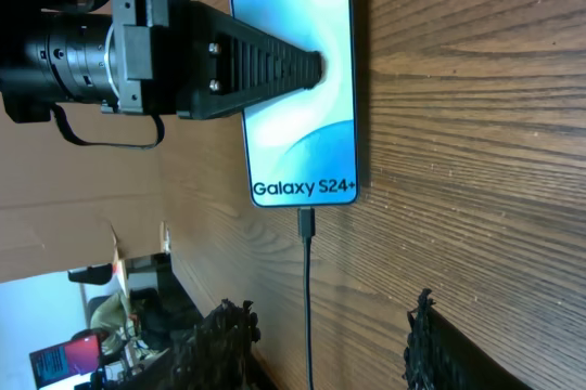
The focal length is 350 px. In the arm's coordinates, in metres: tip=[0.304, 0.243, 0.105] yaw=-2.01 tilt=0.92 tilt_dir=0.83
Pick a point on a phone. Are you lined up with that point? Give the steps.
Phone: at (298, 126)
Going straight down, the gripper lands at: (527, 238)
Offset right in the picture: about -0.127 m
Offset up in the picture: about 0.052 m
Picture right, in the arm's axes = (cos(yaw), sin(yaw)) = (cos(-2.01), sin(-2.01)) = (-0.425, -0.905)
Picture up, in the arm's axes = (-sin(yaw), cos(yaw)) = (0.905, -0.425)
Move = offset right * picture right + offset up * picture up = -0.127 * (-0.425, -0.905) + 0.052 * (0.905, -0.425) = (0.101, 0.093) m
New position = tip + move = (0.304, 0.243) + (0.101, 0.093) = (0.405, 0.336) m
Distance to move = sqrt(0.101^2 + 0.093^2) = 0.137 m
Lined up (within 0.02 m)? 0.137 >= 0.02, so no
